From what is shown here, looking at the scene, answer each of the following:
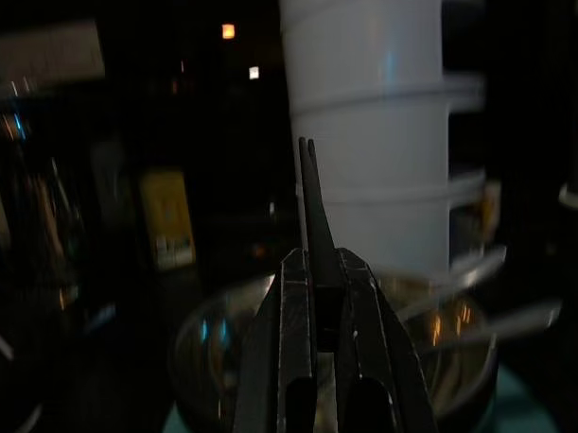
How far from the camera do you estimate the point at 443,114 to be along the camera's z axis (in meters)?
0.386

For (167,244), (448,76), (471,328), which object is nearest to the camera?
(471,328)

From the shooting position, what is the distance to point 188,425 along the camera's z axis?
15.9 cm

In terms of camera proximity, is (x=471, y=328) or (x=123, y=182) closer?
(x=471, y=328)

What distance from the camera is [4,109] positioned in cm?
40.6

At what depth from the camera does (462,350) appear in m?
0.180

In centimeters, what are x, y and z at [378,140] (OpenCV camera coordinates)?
(9.2, -7.9, 39.3)

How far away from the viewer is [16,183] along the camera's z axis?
0.425 metres

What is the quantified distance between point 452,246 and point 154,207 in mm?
396

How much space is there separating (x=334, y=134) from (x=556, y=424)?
30.5cm

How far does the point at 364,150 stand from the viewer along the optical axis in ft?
1.310

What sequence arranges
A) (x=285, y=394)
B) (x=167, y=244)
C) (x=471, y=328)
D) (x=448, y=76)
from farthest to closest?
(x=167, y=244)
(x=448, y=76)
(x=471, y=328)
(x=285, y=394)

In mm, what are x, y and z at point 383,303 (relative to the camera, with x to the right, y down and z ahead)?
(20, 18, 80)

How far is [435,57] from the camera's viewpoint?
1.225 ft

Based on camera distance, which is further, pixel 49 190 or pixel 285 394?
pixel 49 190

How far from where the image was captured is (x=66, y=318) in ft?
1.325

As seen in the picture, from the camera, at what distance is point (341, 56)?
15.27 inches

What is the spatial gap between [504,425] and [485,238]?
37.8 centimetres

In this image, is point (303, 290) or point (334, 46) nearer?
point (303, 290)

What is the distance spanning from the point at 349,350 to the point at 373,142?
34.6 centimetres

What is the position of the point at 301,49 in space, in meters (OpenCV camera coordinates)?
(0.014, -0.185, 0.420)

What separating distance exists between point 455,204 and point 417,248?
0.064 m

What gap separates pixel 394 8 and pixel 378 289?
359 millimetres
